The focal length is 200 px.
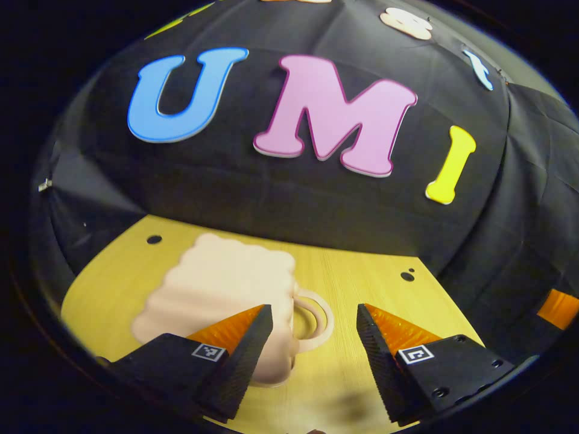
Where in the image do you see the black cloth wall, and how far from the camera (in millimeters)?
(318,199), 529 millimeters

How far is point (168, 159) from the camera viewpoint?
44.6 centimetres

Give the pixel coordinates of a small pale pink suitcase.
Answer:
(221,289)

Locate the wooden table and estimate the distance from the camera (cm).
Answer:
(354, 271), 55.1 cm

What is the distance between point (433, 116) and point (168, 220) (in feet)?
2.98

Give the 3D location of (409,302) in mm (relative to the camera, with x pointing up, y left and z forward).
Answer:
(-292, -342, 444)

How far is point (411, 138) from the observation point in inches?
16.11

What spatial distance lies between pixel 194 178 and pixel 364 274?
23.32 inches

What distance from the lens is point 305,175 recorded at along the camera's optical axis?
48.6 cm

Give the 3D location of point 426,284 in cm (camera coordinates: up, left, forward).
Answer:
(-27.4, -47.2, 52.7)

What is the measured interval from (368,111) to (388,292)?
0.57 metres

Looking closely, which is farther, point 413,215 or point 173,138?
point 413,215

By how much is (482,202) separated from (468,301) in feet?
1.72

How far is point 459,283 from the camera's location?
1.957 feet

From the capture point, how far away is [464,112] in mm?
325

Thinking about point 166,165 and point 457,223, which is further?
point 457,223

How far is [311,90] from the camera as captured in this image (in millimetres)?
359

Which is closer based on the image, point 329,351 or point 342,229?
point 329,351

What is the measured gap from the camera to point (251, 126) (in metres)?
0.41

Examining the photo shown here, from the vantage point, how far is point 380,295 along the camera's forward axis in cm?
46.5
